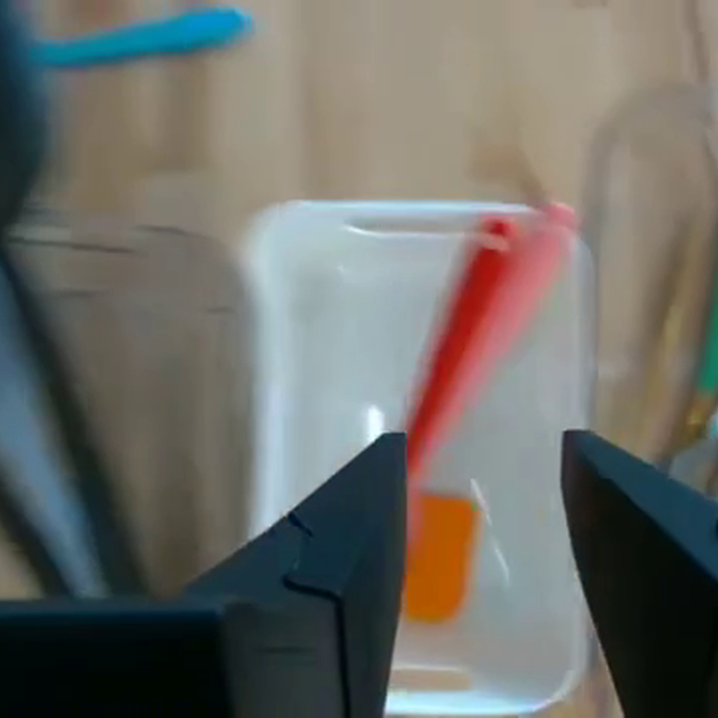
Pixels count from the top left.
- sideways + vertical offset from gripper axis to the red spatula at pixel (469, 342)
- Right: 0.003 m; down: 0.035 m
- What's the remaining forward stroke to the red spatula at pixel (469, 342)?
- Roughly 0.159 m
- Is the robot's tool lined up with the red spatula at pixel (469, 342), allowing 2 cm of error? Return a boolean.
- False
